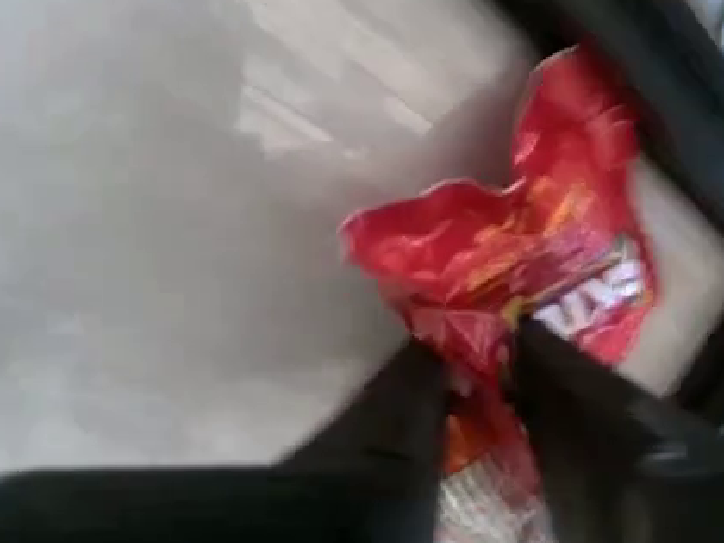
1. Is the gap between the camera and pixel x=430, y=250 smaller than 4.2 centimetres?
no
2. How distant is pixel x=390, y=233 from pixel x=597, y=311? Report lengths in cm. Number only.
4.7
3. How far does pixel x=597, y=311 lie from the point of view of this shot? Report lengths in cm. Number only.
10.8
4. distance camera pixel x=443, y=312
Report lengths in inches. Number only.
3.8
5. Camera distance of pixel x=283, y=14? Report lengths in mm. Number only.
86
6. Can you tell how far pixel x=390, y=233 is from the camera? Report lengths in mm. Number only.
93
